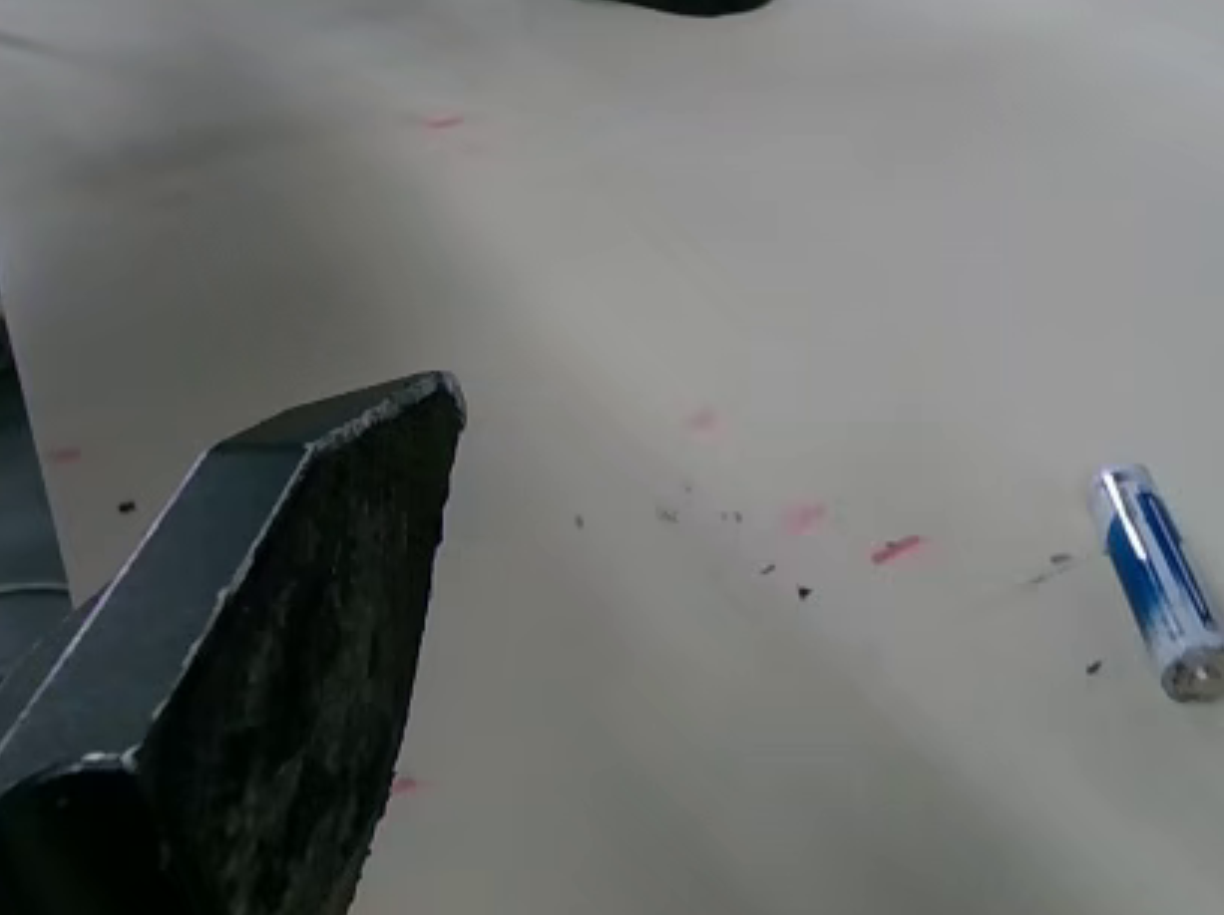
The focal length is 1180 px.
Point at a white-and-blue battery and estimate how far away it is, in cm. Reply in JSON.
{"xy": [1201, 665], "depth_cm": 19.4}
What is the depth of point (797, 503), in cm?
23.5
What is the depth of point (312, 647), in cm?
7.0
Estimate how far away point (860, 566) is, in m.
0.222
